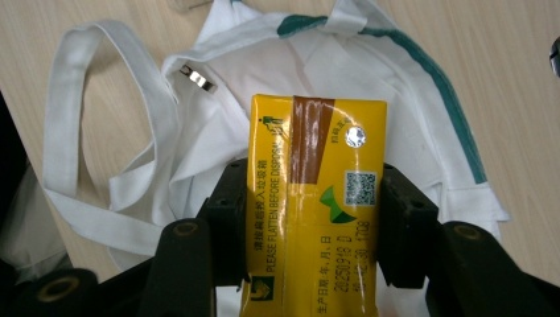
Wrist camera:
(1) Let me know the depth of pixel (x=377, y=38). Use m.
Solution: approx. 0.201 m
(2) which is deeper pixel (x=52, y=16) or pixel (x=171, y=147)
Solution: pixel (x=52, y=16)
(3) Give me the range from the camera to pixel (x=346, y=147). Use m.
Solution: approx. 0.071 m
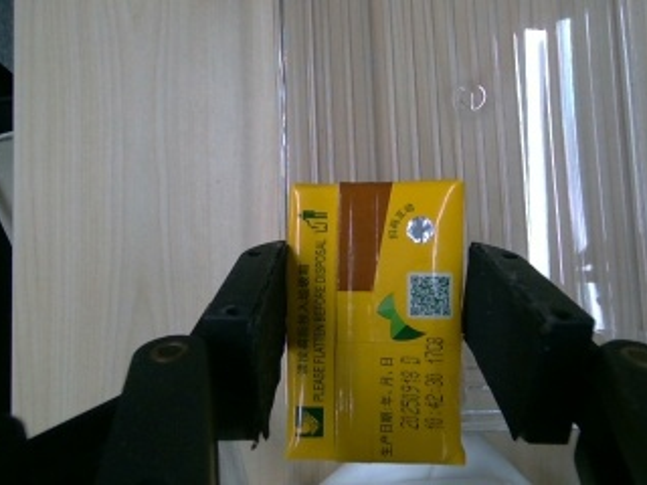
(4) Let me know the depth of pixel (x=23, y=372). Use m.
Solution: approx. 0.224 m
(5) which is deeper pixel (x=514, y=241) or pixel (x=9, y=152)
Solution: pixel (x=9, y=152)
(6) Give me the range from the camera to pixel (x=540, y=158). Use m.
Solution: approx. 0.206 m
